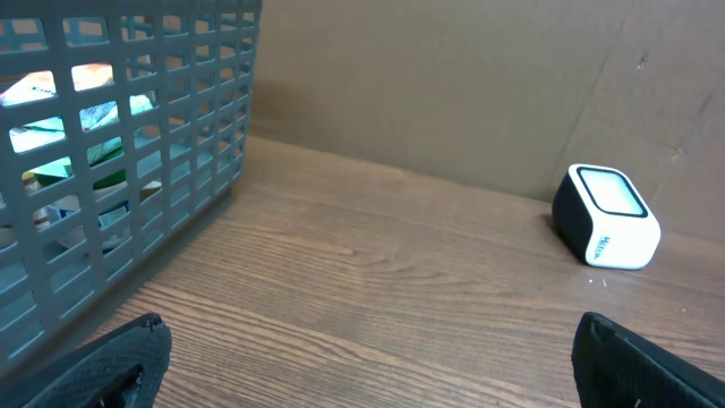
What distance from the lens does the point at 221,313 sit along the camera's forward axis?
309 millimetres

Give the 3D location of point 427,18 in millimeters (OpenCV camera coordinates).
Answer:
(93, -270, 530)

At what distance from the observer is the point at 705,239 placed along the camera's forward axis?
0.557 m

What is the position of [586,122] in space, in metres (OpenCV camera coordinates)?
(0.327, -0.121, 0.536)

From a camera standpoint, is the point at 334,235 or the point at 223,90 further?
the point at 334,235

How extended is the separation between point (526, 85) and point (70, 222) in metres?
0.552

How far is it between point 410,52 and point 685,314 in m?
0.475

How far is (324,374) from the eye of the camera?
27.4 centimetres

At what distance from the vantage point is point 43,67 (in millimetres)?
171

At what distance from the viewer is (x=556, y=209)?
51.7 cm

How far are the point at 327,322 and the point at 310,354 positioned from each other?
0.035 meters

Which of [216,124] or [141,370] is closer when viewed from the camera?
[141,370]

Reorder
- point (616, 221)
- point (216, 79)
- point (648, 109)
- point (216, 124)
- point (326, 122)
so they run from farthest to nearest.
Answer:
1. point (326, 122)
2. point (648, 109)
3. point (616, 221)
4. point (216, 124)
5. point (216, 79)

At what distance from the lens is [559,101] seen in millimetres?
533

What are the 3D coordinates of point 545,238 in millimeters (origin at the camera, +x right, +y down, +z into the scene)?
(245, 45, 494)

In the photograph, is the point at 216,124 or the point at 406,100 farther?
the point at 406,100

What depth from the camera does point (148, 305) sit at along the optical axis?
305mm

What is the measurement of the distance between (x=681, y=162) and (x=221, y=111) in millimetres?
623

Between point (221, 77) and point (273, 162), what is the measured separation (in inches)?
9.34

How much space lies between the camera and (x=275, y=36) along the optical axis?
0.601 meters

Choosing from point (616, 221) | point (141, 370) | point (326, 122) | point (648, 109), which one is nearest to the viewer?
point (141, 370)

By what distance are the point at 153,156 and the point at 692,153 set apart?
675 millimetres

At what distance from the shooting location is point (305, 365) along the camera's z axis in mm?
278
